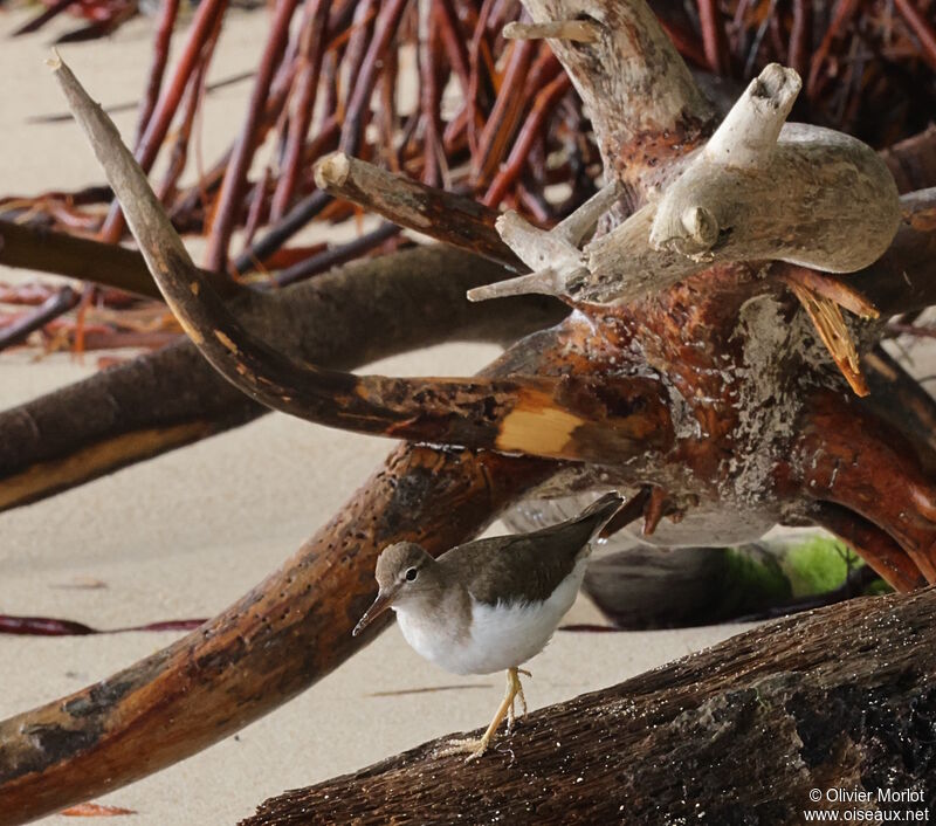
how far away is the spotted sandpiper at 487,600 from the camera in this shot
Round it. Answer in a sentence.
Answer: From the viewpoint of this photo, the spotted sandpiper at 487,600 is 4 feet away.
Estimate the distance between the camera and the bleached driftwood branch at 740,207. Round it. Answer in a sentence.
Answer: The bleached driftwood branch at 740,207 appears at a camera distance of 4 feet.
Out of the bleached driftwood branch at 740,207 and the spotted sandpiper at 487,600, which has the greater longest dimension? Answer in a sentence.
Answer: By real-world size, the winner out of the bleached driftwood branch at 740,207 and the spotted sandpiper at 487,600 is the bleached driftwood branch.
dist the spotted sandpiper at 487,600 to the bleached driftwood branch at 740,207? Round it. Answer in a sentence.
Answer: The Euclidean distance from the spotted sandpiper at 487,600 to the bleached driftwood branch at 740,207 measures 1 foot.
